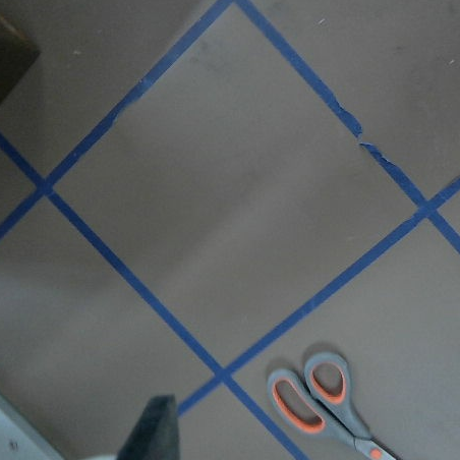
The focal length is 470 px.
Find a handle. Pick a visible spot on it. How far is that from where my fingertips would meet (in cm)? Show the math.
Where the fingertips would meet: pixel (318, 403), depth ≈ 16.0 cm
Handle: pixel (336, 400), depth ≈ 42.4 cm
Ahead = object depth - fingertip depth = 42.4 - 16.0 = 26.4 cm
Right of the fingertips ≈ 3.6 cm
Down from the fingertips ≈ 9.2 cm
Distance = √(ahead² + right² + down²) = √(26.4² + 3.6² + 9.2²) = 28.2 cm
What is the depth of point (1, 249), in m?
0.44
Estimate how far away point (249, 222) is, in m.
0.41
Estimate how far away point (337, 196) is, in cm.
40.1
